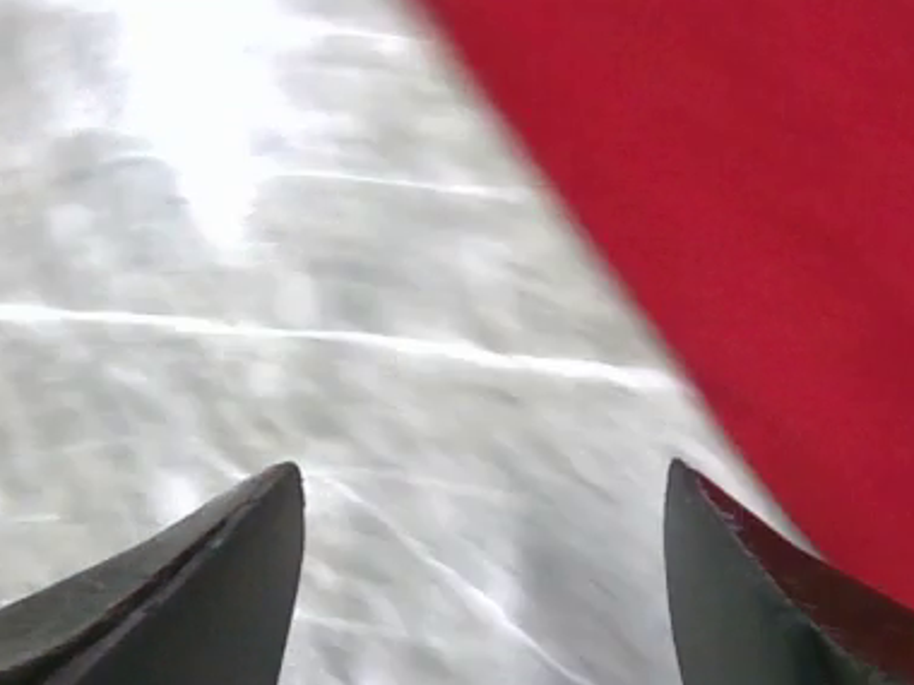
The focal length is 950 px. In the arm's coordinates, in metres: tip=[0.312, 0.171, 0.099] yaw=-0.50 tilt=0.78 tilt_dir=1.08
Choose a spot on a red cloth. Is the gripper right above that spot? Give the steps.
Red cloth: pixel (881, 78)
Where the gripper would land: (500, 414)
Gap right in the image ≈ 0.091 m
Gap up in the image ≈ 0.080 m
Image right, in the arm's axes = (cos(yaw), sin(yaw)) = (cos(-0.50), sin(-0.50)) = (0.878, -0.479)
Image up, in the arm's axes = (-sin(yaw), cos(yaw)) = (0.479, 0.878)
Move = gap right × image right + gap up × image up = 0.091 × (0.878, -0.479) + 0.080 × (0.479, 0.878) = (0.118, 0.027) m
Target = tip + move = (0.312, 0.171) + (0.118, 0.027) = (0.430, 0.198) m
Distance to move = √(0.118² + 0.027²) = 0.121 m
Lined up (within 0.02 m)? 0.121 ≥ 0.02, so no
